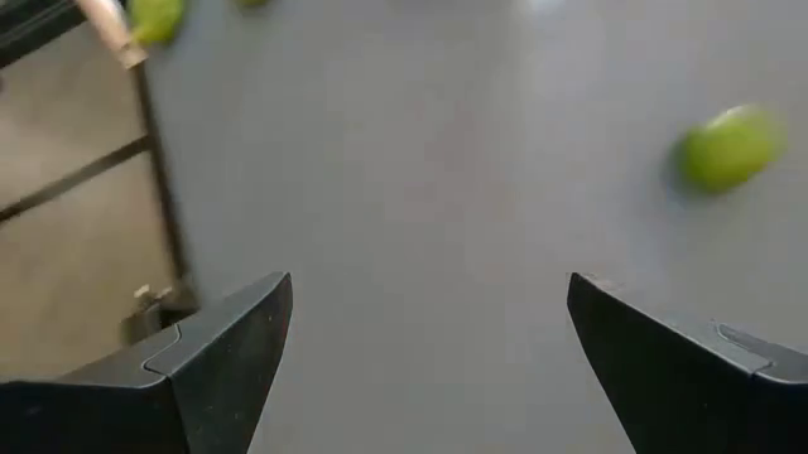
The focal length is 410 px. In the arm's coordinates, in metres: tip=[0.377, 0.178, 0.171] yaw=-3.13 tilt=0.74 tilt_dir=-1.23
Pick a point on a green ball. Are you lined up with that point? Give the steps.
Green ball: at (731, 146)
Going straight down, the gripper lands at: (497, 341)
Offset right in the picture ≈ 0.145 m
Offset up in the picture ≈ 0.104 m
Picture right, in the arm's axes = (cos(yaw), sin(yaw)) = (cos(-3.13), sin(-3.13)) = (-1.000, -0.012)
Picture up, in the arm's axes = (-sin(yaw), cos(yaw)) = (0.012, -1.000)
Move = offset right · picture right + offset up · picture up = 0.145 · (-1.000, -0.012) + 0.104 · (0.012, -1.000) = (-0.144, -0.106) m
New position = tip + move = (0.377, 0.178) + (-0.144, -0.106) = (0.233, 0.072) m
Distance to move = √((-0.144)² + (-0.106)²) = 0.179 m
Lined up (within 0.02 m)? 0.179 ≥ 0.02, so no
